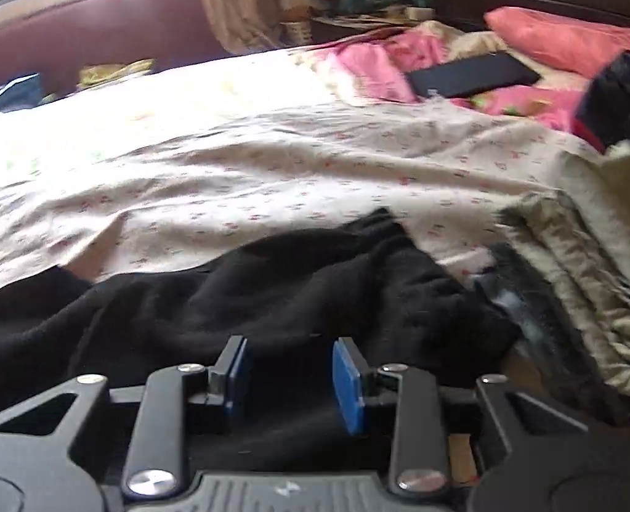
Which is nearer to us in this shot, pixel (170, 106) or pixel (457, 374)?
Answer:
pixel (457, 374)
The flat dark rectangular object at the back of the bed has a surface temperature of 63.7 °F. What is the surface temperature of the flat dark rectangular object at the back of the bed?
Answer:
63.7 °F
From where the camera stands, is the spot at (292, 294) or the spot at (588, 41) closer?
Answer:
spot at (292, 294)
From this vantage point, how far off is the dark tablet at (471, 75) (inches)?
Answer:
29.3
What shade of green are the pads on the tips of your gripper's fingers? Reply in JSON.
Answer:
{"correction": "The pads are not green", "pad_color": "blue"}
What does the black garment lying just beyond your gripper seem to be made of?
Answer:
Soft fabric
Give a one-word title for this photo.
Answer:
Laundry
